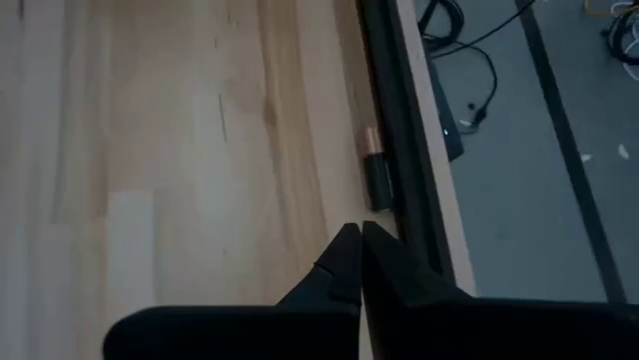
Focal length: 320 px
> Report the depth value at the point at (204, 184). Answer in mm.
183
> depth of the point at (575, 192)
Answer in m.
1.164
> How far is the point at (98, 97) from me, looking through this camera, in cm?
18.7
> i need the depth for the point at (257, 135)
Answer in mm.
194
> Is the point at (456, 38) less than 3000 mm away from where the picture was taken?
yes
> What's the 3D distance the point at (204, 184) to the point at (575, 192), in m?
1.389
